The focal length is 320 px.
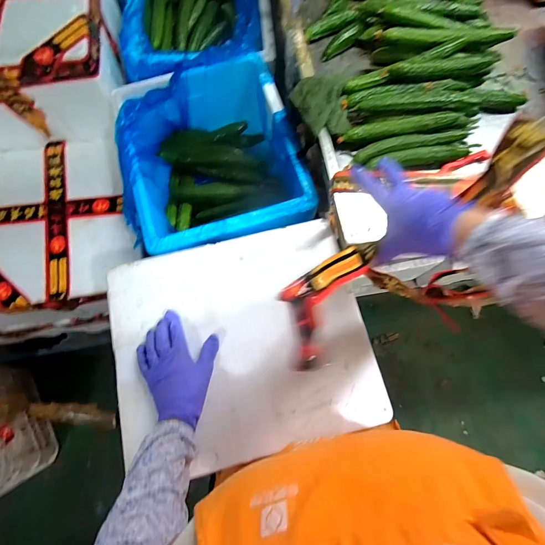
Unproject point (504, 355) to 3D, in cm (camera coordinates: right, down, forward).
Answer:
(96.8, 34.7, 131.4)

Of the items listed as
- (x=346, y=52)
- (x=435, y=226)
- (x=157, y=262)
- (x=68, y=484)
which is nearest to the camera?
(x=435, y=226)

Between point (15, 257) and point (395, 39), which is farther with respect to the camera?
point (15, 257)

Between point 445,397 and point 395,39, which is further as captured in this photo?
point 445,397

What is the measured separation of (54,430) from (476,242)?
1.527m

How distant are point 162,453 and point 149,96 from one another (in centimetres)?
76.8

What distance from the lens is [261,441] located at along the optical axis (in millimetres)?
501

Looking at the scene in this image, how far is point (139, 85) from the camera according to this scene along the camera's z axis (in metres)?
0.775

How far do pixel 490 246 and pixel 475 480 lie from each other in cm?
20.4

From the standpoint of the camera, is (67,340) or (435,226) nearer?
(435,226)

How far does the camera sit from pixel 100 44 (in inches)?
30.54

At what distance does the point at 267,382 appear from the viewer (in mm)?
535

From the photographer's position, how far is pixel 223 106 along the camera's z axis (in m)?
0.858

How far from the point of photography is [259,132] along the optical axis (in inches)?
34.77

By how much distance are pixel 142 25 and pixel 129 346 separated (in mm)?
832

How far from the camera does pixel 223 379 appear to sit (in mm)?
528

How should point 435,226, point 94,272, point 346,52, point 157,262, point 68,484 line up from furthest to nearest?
point 68,484
point 94,272
point 346,52
point 157,262
point 435,226

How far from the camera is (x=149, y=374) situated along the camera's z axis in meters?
0.517

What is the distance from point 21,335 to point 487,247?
4.577 ft

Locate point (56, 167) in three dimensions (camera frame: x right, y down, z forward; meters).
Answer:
(-0.594, -0.289, 0.869)

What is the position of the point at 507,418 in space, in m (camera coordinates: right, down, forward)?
(0.925, 0.576, 1.244)

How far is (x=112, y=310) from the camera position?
1.875 feet

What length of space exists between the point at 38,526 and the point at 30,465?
0.237 meters
